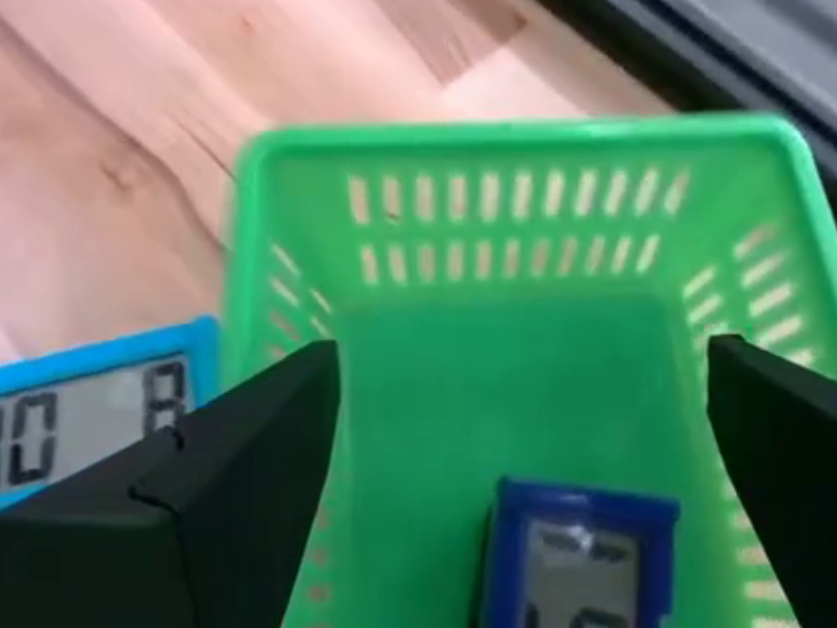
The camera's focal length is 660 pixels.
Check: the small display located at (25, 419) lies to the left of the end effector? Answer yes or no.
Yes
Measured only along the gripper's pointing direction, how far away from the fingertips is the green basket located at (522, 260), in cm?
5.7
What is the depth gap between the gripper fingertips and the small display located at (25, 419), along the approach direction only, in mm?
27
